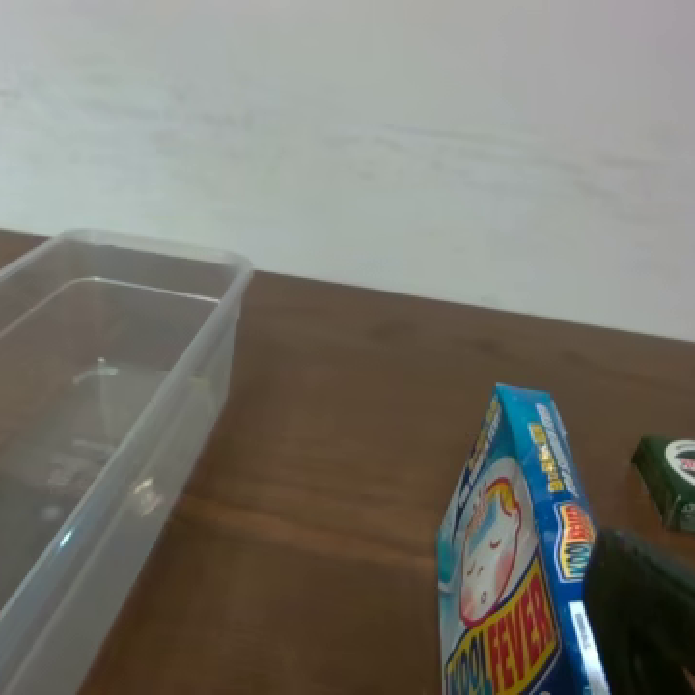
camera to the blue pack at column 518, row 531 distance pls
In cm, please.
22.7
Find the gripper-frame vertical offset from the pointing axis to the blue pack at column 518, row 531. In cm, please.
down by 8.5
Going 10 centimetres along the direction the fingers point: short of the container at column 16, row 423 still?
yep
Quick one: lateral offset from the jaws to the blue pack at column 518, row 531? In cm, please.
right by 8.8
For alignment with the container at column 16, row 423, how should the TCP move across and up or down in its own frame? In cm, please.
left by 15.6, down by 12.6
